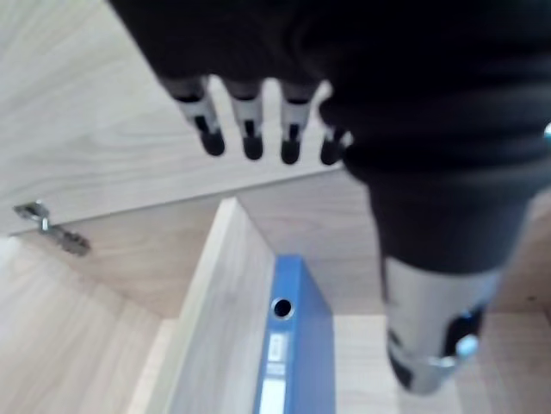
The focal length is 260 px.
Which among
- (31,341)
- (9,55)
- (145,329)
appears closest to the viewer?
(9,55)

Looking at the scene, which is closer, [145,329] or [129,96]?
[129,96]

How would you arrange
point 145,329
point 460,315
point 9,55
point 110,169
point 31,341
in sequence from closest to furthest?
point 460,315 → point 9,55 → point 110,169 → point 31,341 → point 145,329

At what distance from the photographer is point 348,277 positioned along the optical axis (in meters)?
0.375

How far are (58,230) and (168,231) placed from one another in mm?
156

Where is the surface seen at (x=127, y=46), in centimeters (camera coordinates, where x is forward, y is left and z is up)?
(17.9, 10.6, 11.5)

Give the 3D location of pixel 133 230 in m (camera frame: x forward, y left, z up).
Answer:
(0.341, 0.195, -0.022)

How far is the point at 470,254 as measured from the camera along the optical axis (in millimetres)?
54

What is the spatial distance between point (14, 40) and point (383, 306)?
533 mm

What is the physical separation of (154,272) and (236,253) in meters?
0.242

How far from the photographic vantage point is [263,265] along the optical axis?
315mm

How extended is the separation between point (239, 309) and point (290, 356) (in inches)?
3.08

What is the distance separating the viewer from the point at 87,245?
15.00 inches

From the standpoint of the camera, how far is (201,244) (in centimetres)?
35.0

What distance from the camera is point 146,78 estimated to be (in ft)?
0.625

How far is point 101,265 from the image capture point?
1.406ft

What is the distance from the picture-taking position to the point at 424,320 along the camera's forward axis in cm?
7.1

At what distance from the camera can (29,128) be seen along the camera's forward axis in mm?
241

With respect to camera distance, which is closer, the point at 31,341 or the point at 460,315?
the point at 460,315

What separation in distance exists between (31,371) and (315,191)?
1.580ft

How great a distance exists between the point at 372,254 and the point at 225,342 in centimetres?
20.0

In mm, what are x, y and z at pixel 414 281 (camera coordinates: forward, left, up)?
(64, -32, -16)

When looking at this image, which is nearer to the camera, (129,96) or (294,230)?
(129,96)
